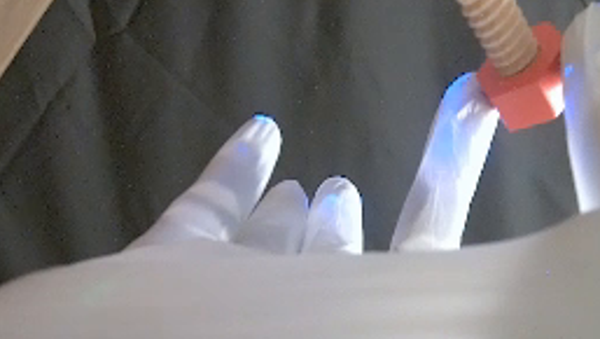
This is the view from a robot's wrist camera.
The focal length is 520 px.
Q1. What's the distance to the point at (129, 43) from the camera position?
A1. Its depth is about 57.0 centimeters.

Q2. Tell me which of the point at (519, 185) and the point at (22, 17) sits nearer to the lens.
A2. The point at (22, 17) sits closer.

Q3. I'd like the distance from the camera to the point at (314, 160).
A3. I'd say 60.2 centimeters.

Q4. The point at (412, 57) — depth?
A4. It's roughly 58.5 centimeters from the lens.

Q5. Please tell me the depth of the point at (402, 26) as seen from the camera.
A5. 57.6 centimeters, roughly.

